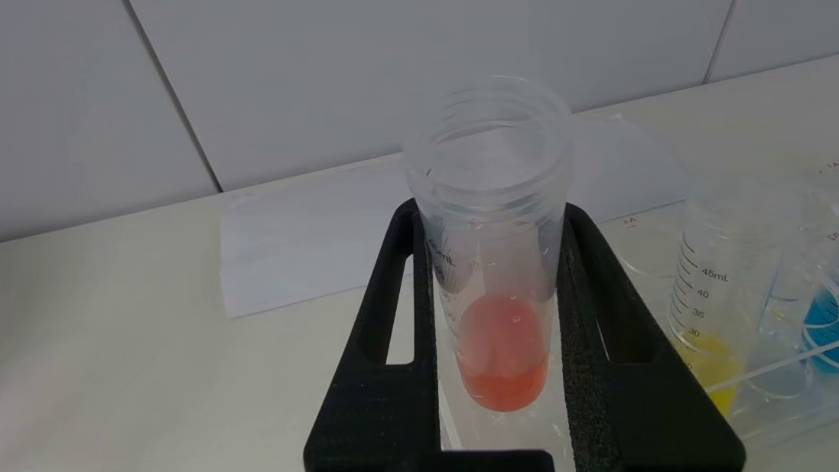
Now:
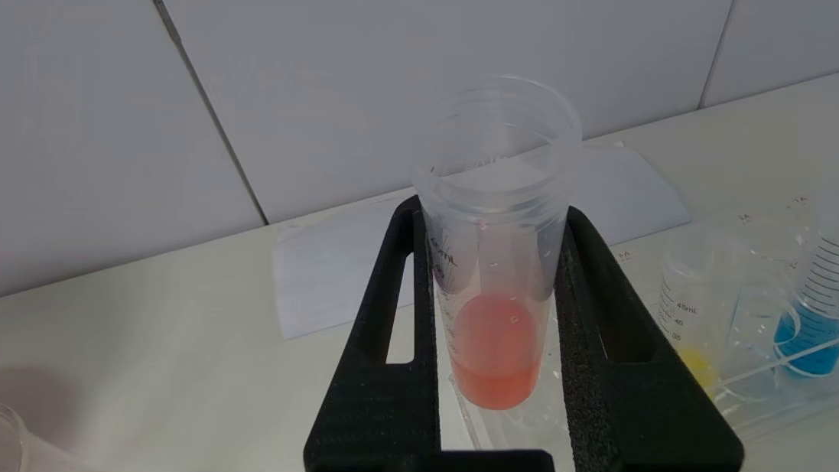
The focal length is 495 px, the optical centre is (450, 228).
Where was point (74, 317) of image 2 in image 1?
out of view
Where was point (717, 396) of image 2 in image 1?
[735, 393]
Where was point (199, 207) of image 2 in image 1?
[139, 168]
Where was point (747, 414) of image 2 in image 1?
[772, 414]
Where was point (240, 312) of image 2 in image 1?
[179, 288]
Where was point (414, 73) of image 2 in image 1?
[390, 19]
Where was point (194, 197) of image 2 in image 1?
[132, 156]
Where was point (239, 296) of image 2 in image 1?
[179, 270]
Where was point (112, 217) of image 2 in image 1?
[31, 175]
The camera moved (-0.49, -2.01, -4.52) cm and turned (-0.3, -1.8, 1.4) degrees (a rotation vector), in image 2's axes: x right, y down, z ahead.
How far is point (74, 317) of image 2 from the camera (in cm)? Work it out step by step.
Same point in image 1: out of view, so can't triangulate
Depth ≈ 34.7 cm
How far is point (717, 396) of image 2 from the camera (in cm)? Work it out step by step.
Same point in image 1: (735, 393)
Lens distortion: small
With the camera's turn undone = (735, 393) rotated by (0.3, 1.8, -1.4) degrees = (760, 386)
Parallax in x = 760 - 717 = 43 px
Pixels from centre = 760 - 450 = 310 px
Depth = (focal length * move right - pixels from centre * move ahead) / parallax = (495 * (-0.49) - 310 * (-4.52)) / 43 = (-242.55 - (-1401.2)) / 43 = 1158.65 / 43 = 26.9 cm
